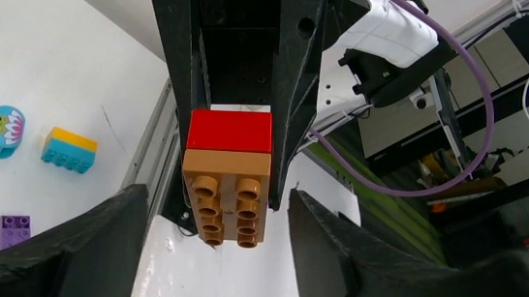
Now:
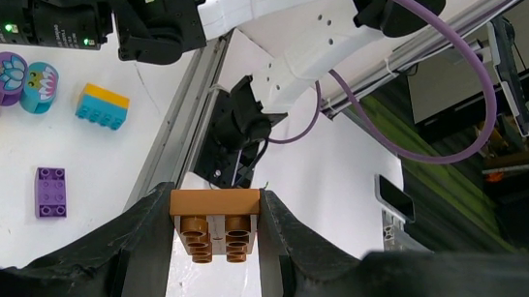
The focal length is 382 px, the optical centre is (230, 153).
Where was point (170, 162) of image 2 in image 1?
hidden
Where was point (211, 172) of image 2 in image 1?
[179, 215]
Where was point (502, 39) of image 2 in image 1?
[441, 85]
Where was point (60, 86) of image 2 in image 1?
[26, 130]
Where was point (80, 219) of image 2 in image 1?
hidden
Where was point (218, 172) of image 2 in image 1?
[186, 214]
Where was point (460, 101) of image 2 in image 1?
[405, 137]
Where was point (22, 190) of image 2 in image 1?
out of view
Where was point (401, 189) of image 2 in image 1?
[359, 224]
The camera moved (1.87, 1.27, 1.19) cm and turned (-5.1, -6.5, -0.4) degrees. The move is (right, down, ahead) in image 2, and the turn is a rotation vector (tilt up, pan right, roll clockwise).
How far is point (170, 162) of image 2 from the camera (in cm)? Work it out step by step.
Match in image 1: hidden, so can't triangulate
Estimated depth ≈ 59.8 cm
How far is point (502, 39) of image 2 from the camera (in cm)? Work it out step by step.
Match in image 1: (441, 85)
Lens distortion: small
Without the rotation = (441, 85) rotated by (5.1, 6.5, 0.4) degrees = (508, 44)
Shift in x = 508 - 502 = 6 px, too small to triangulate
Estimated depth ≈ 75.8 cm
